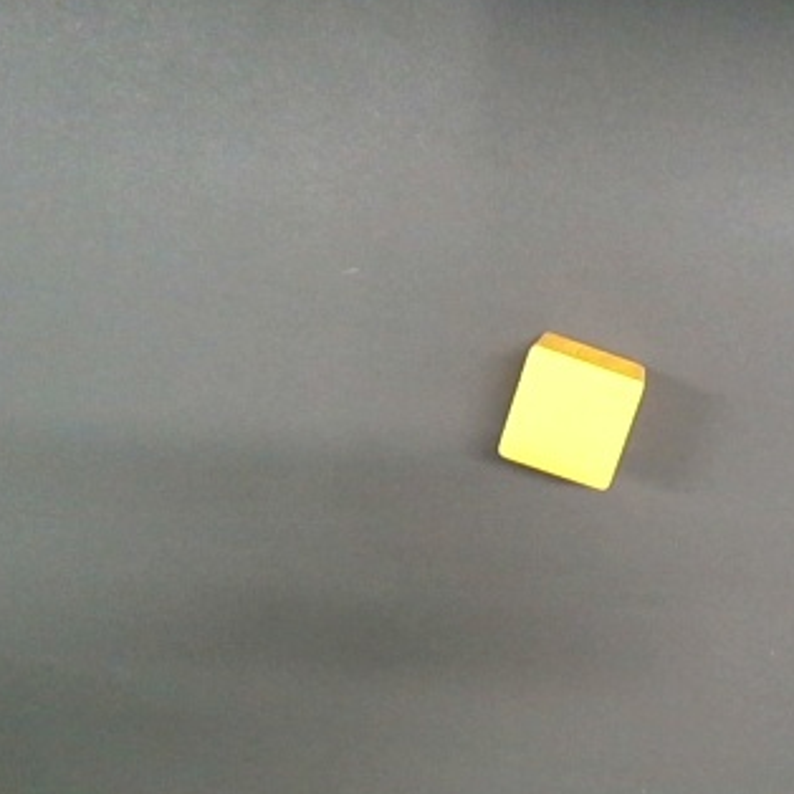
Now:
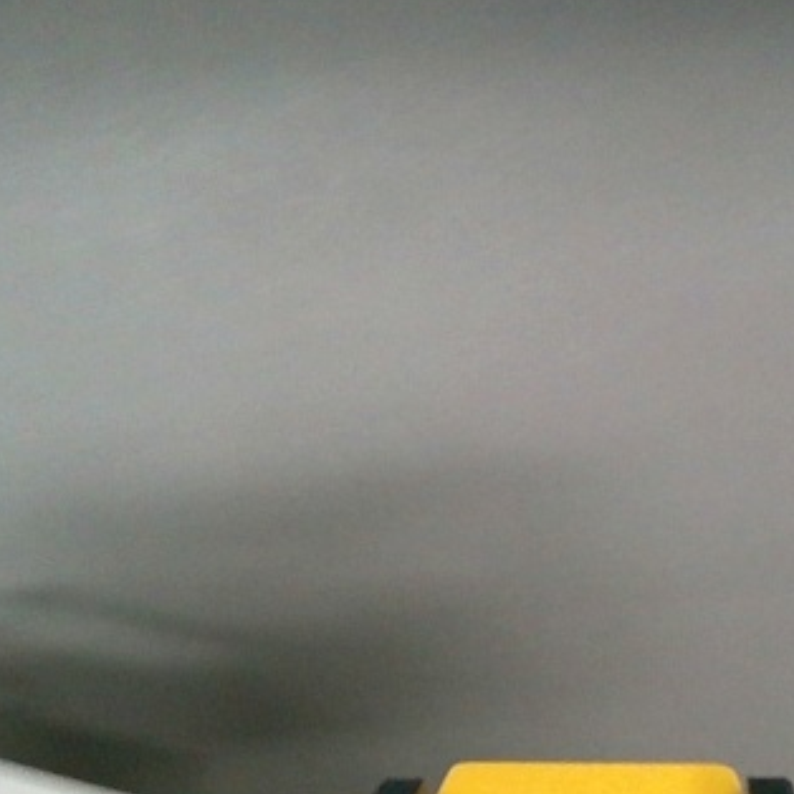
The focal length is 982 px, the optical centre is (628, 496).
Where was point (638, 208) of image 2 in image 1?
[16, 119]
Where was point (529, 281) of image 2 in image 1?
out of view
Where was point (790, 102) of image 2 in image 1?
[172, 47]
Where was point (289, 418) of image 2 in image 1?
out of view
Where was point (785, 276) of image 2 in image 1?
[157, 219]
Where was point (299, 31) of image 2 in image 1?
out of view
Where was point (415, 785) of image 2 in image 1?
on the gripper
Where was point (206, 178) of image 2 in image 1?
out of view
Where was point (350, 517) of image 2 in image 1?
out of view
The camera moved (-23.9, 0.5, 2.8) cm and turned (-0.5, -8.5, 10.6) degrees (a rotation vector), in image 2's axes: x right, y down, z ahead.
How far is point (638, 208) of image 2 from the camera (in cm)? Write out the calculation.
In image 1: (16, 119)
Lens distortion: too large to triangulate
Depth by eye ≈ 44.3 cm
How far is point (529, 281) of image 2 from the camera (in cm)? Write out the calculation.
In image 1: out of view, so can't triangulate
Depth by eye ≈ 45.7 cm
